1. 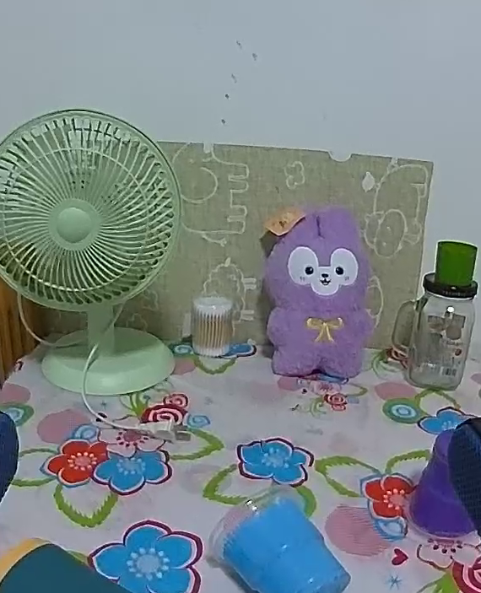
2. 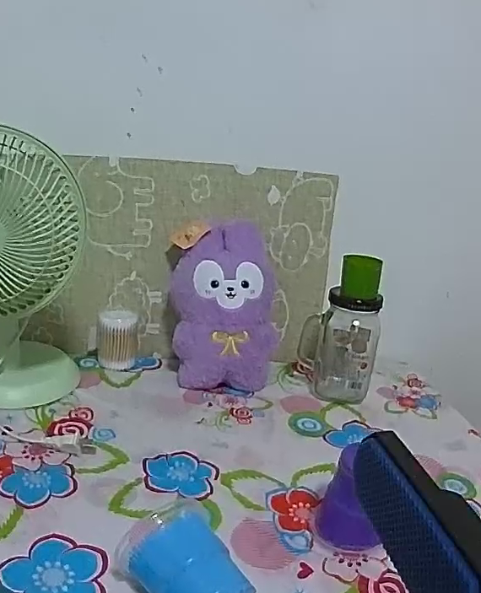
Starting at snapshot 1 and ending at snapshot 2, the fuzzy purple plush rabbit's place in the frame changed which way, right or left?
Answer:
Left
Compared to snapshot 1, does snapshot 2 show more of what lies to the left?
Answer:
No
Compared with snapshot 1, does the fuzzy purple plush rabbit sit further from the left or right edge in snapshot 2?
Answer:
Right
